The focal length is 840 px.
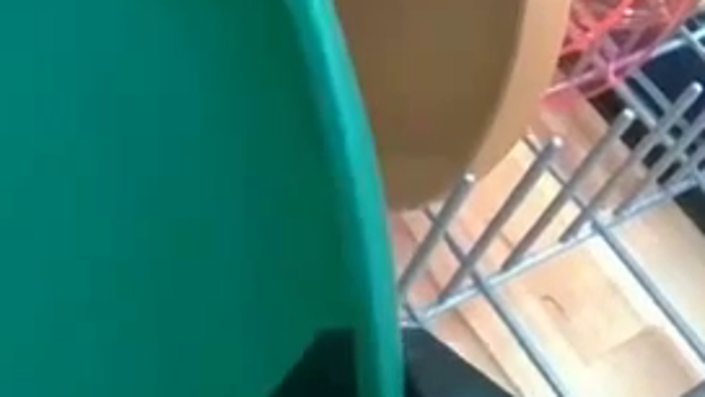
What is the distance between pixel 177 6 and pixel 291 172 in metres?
0.031

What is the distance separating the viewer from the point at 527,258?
356 millimetres

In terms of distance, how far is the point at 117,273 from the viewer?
0.131 meters

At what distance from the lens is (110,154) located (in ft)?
0.426

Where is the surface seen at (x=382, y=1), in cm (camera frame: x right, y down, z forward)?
(0.8, -5.6, 24.4)

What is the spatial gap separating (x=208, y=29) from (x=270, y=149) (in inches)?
0.78

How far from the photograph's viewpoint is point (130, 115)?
0.419 ft

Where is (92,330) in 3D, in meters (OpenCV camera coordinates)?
(-0.042, 0.021, 0.134)

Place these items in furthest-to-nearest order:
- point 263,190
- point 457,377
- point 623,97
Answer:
point 623,97
point 263,190
point 457,377

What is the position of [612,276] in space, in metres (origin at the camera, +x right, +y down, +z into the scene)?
(0.110, 0.033, 0.362)

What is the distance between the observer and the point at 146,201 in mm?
127

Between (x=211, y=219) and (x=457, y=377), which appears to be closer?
(x=457, y=377)

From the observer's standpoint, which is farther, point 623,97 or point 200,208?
point 623,97

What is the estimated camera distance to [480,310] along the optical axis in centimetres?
34.0

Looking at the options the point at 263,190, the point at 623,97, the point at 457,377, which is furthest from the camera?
the point at 623,97

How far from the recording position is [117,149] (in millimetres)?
129

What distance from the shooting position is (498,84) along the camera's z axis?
0.711 feet

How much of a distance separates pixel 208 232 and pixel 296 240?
0.017 m

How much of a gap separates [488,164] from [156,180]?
0.126 metres

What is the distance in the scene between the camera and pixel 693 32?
435mm

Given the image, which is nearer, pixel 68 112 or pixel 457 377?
pixel 457 377

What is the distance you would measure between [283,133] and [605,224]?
27.1 cm
